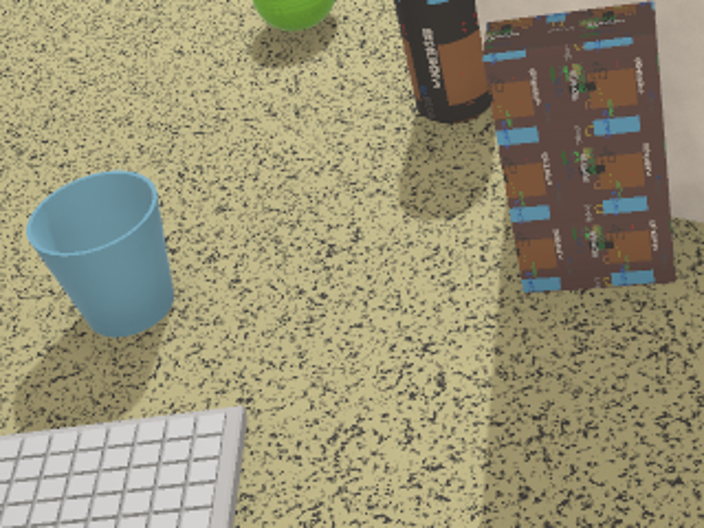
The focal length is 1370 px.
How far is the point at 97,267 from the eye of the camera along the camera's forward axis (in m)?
0.88

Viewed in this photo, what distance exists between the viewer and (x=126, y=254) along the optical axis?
0.88 m

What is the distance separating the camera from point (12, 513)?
0.80 meters

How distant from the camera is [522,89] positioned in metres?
0.78

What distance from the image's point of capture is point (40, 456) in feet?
2.75

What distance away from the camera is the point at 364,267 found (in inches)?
36.90

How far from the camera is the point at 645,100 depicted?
77.8 centimetres

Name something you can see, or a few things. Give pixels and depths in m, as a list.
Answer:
- jar (443, 47): 1.000 m
- cup (117, 271): 0.890 m
- box (584, 146): 0.803 m

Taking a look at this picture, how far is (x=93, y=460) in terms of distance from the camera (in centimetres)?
82.1
